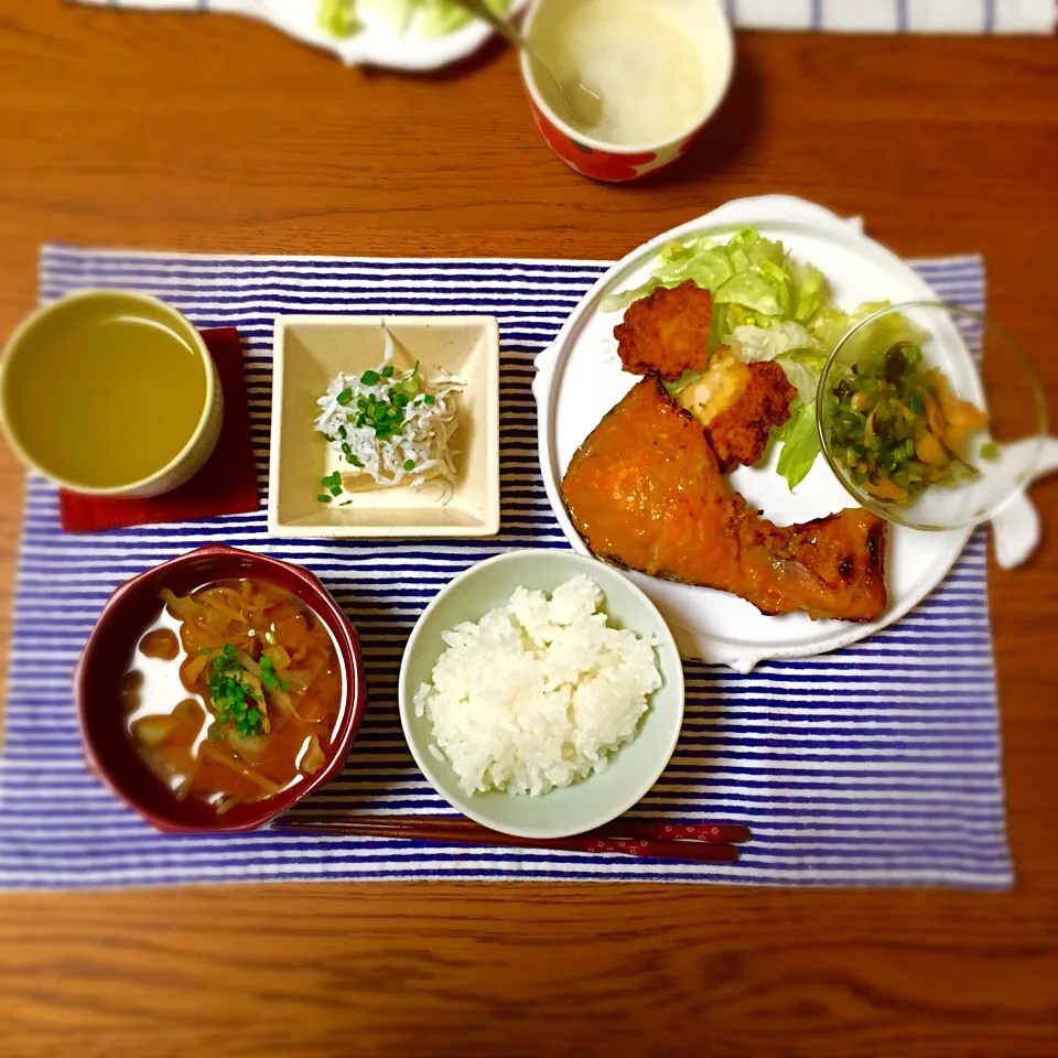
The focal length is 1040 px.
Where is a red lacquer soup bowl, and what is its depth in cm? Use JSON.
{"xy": [120, 649], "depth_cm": 42.9}
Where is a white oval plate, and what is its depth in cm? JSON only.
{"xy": [821, 494], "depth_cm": 48.4}
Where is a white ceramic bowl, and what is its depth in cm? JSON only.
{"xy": [623, 764], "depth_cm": 45.3}
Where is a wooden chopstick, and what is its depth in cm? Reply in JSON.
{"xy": [579, 843], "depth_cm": 46.7}
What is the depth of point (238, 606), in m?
0.440
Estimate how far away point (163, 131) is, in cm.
47.8
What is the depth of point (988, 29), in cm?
47.6
